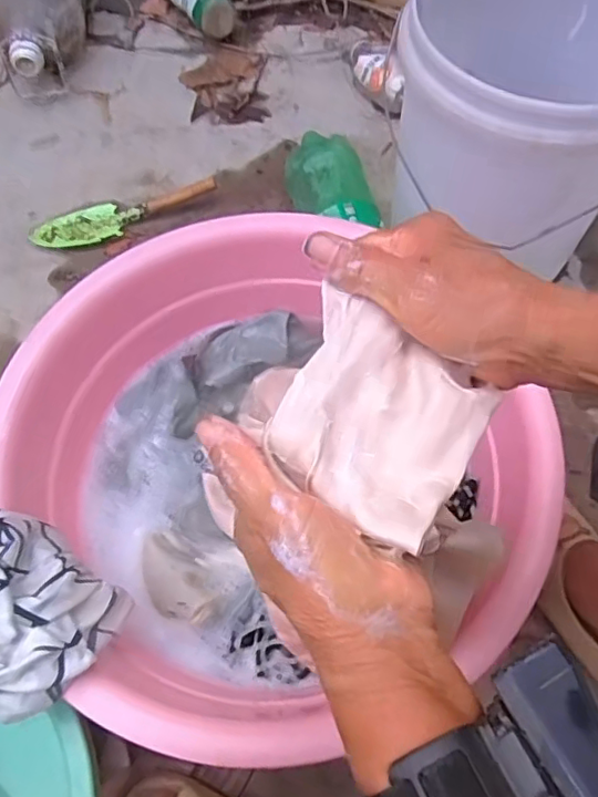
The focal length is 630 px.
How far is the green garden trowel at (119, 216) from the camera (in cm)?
89.5
